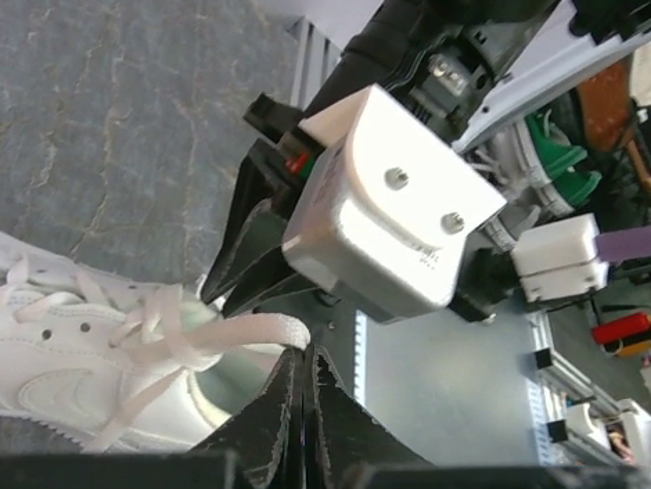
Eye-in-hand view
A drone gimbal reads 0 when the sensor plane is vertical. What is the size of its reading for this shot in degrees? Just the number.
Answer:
34
